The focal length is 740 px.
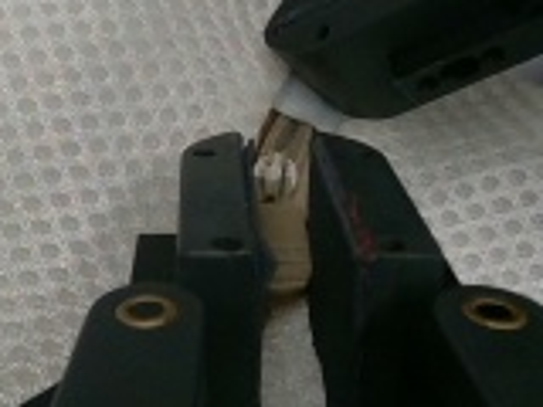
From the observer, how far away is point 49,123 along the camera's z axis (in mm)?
119

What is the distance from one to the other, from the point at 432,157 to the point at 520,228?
0.75 inches

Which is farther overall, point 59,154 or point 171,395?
point 59,154

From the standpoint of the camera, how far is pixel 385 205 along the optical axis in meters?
0.082

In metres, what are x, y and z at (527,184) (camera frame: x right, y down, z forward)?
(0.044, -0.003, 0.131)

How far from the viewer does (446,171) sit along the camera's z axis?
133 mm

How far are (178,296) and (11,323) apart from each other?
0.051m

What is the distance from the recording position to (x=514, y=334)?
0.219ft

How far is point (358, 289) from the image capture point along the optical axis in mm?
73

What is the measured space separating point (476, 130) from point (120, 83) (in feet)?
0.209

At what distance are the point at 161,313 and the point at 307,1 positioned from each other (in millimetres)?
70

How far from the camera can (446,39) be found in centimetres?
11.4

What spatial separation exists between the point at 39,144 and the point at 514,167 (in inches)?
3.20

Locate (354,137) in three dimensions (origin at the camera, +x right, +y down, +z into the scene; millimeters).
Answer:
(14, -11, 128)

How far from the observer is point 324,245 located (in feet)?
0.290

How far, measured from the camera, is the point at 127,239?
0.118m

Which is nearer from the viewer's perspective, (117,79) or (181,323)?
(181,323)

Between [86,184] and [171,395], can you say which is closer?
[171,395]

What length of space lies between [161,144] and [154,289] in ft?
0.180

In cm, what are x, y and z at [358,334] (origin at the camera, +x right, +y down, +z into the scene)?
(0.8, 1.3, 7.4)

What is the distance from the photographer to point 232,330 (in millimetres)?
75
